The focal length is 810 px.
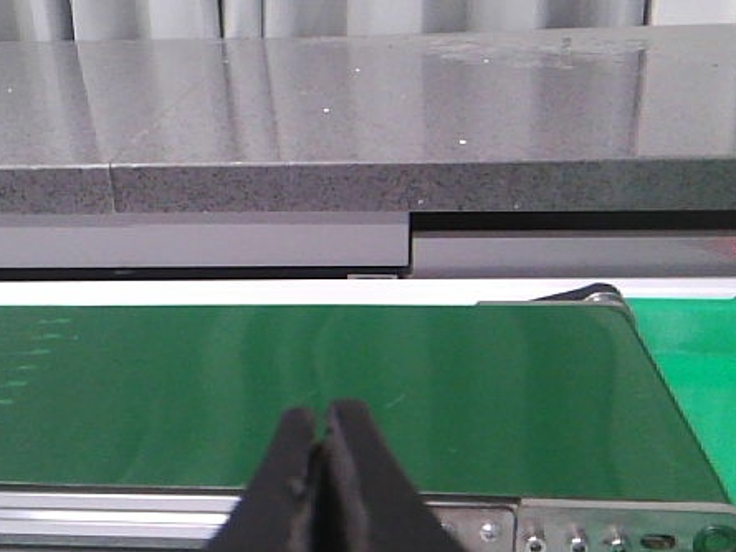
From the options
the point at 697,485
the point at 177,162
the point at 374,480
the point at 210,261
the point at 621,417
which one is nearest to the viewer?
the point at 374,480

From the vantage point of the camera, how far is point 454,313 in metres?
0.427

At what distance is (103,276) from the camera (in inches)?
25.19

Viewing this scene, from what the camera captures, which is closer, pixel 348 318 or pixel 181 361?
pixel 181 361

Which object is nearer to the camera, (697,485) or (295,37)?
(697,485)

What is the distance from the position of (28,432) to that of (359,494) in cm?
29.0

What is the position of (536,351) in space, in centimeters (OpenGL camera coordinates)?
(7.9, -3.5, -39.4)

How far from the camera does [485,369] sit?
14.97 inches

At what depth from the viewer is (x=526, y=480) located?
30.9 cm

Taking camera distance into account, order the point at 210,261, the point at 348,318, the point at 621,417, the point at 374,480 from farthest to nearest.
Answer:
1. the point at 210,261
2. the point at 348,318
3. the point at 621,417
4. the point at 374,480

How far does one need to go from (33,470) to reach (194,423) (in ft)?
0.213

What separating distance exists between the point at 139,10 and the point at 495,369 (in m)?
0.964

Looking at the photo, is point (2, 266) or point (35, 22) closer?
point (2, 266)

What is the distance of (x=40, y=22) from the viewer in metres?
1.139

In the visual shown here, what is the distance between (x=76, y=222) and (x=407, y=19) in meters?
0.664

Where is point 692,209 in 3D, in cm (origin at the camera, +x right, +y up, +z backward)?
(22.7, 4.8, -59.1)

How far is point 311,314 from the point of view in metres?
0.429

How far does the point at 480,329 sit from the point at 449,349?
2.6cm

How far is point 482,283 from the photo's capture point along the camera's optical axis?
2.037ft

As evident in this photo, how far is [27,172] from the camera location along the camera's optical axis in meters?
0.586

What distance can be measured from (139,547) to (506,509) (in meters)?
0.156

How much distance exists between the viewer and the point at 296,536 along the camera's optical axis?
8.1cm

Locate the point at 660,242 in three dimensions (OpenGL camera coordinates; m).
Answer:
(0.215, 0.025, -0.618)
